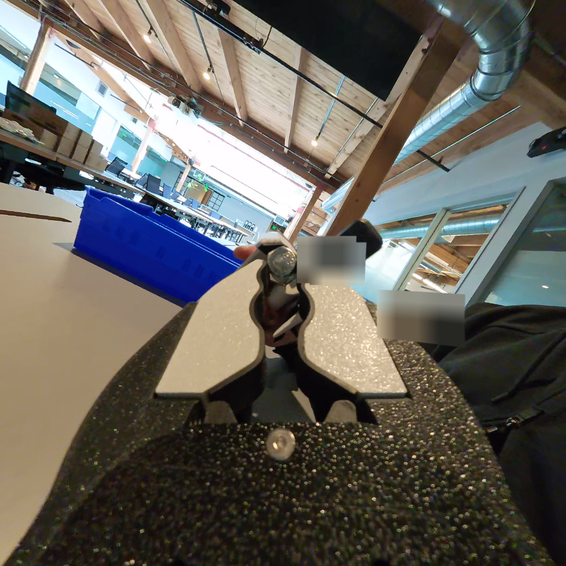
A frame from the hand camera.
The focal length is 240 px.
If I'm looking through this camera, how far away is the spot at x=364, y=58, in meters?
Approx. 1.84 m
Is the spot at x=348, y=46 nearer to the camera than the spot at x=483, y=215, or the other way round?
The spot at x=348, y=46
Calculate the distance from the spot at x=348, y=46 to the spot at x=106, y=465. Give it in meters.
Approx. 2.62 m
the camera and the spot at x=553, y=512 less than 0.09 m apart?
No
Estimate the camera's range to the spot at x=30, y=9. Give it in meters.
Approx. 4.74 m
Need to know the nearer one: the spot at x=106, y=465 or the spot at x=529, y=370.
The spot at x=106, y=465
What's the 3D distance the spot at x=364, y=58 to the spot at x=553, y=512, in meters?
Approx. 2.57 m
